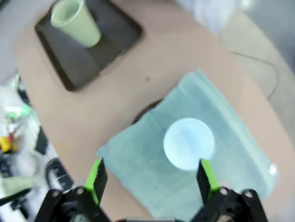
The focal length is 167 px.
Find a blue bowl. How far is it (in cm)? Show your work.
Location: (188, 143)
Edges: (168, 160), (208, 126)
Span in pixels = √((208 - 168)² + (160 - 126)²) = 52 px
Real span ≈ 11.5 cm
Depth = focal length · real span / span in pixels = 167 · 11.5 / 52 = 36.9 cm
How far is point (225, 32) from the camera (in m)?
1.300
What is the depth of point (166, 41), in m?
0.438
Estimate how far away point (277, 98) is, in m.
1.221
